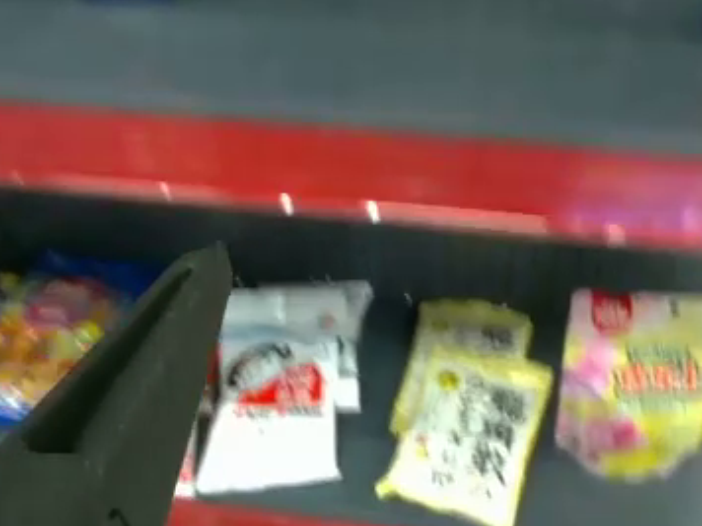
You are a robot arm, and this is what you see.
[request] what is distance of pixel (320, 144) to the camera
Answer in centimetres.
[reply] ~30.8 cm.
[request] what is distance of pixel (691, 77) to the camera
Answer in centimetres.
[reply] ~33.1 cm.
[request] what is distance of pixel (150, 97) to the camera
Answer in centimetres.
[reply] ~33.6 cm.
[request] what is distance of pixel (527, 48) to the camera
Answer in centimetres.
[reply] ~37.2 cm.
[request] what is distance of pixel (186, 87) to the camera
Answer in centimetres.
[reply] ~34.3 cm.
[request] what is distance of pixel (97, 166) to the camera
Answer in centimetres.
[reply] ~33.8 cm.
